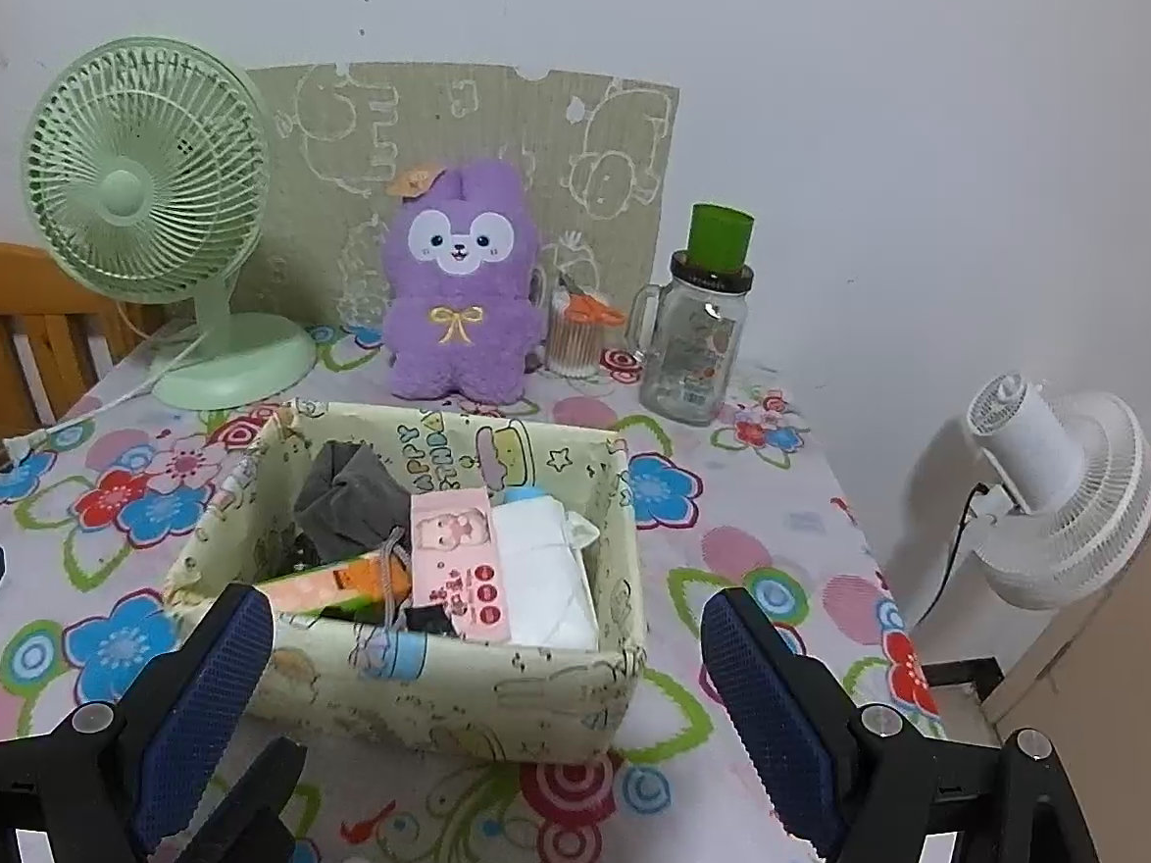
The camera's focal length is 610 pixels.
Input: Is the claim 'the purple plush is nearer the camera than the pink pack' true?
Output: No.
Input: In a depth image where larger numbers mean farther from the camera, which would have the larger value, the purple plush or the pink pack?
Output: The purple plush.
